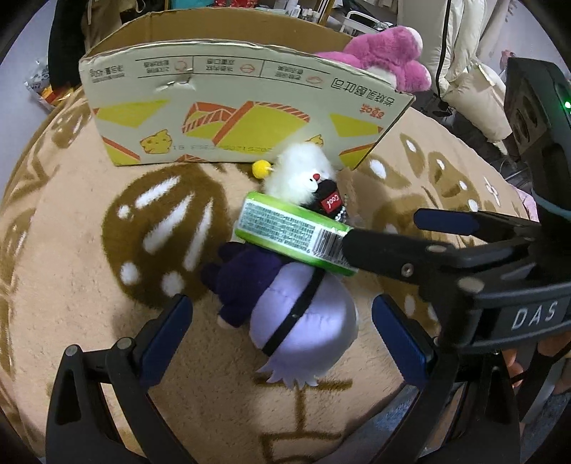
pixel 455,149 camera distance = 15.5 in
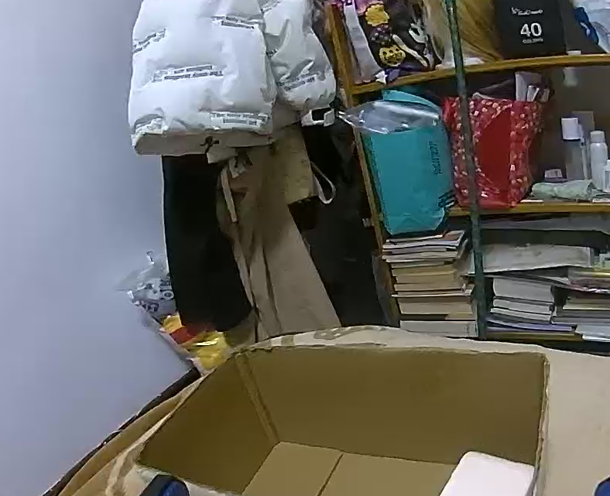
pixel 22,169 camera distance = 42.1 in
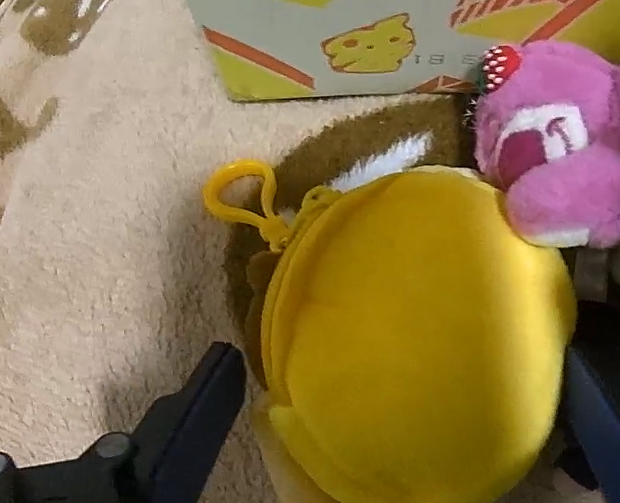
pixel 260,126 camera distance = 6.3 in
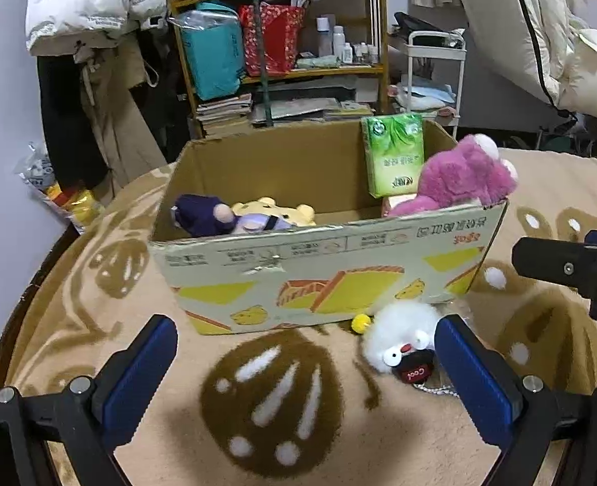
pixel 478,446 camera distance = 6.4 in
